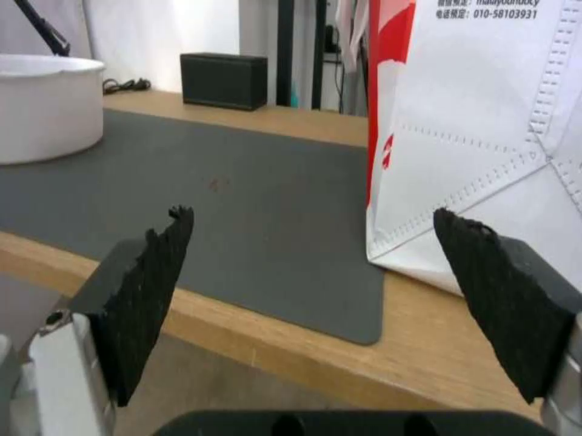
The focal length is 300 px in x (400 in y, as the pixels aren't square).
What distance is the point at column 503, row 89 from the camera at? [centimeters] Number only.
17.8
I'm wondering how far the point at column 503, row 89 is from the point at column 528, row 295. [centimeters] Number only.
13.8
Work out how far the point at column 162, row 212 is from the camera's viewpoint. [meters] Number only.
0.323
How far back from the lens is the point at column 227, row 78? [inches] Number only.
28.8
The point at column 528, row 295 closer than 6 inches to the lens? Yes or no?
yes
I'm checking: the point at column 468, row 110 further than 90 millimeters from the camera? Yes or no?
yes
